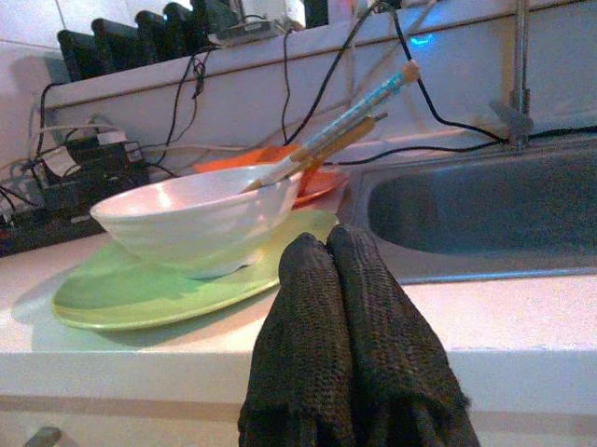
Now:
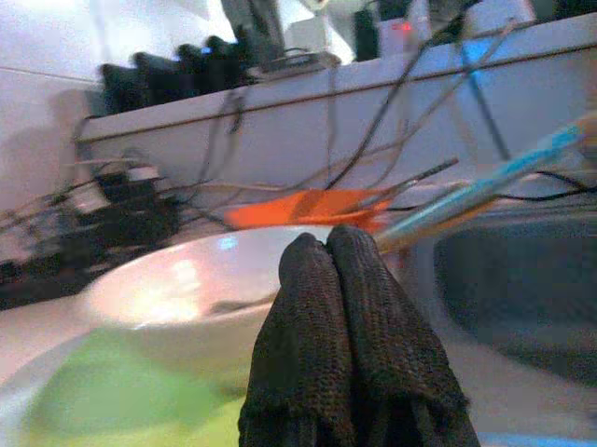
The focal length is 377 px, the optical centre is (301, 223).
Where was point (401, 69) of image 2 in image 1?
[346, 35]
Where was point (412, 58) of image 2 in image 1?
[355, 25]
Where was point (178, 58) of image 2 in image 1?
[137, 24]
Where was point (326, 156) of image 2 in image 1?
[283, 117]
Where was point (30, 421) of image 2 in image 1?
[58, 306]
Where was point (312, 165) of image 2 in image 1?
[270, 125]
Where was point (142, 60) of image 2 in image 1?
[101, 26]
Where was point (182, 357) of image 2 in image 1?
[172, 241]
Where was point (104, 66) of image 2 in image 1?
[63, 33]
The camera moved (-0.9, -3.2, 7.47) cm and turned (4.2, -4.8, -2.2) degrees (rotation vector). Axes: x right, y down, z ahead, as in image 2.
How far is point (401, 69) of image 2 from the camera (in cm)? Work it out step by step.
Match in image 1: (346, 35)
Lens distortion: small
Without the rotation = (346, 35) rotated by (-4.2, 4.8, 2.2) degrees = (383, 68)
Disparity in x = 383 - 401 = -18 px
Pixels from centre = 383 - 301 = 82 px
Depth = (focal length * move right - pixels from centre * move ahead) / disparity = (377 * (-0.9) - 82 * 7.47) / (-18) = (-339.3 - 612.54) / (-18) = -951.84 / (-18) = 52.9 cm
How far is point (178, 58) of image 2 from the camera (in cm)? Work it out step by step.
Match in image 1: (137, 24)
Lens distortion: small
Without the rotation = (137, 24) rotated by (-4.2, 4.8, 2.2) degrees = (185, 58)
Disparity in x = 185 - 178 = 7 px, too small to triangulate
Estimated depth: about 71.3 cm
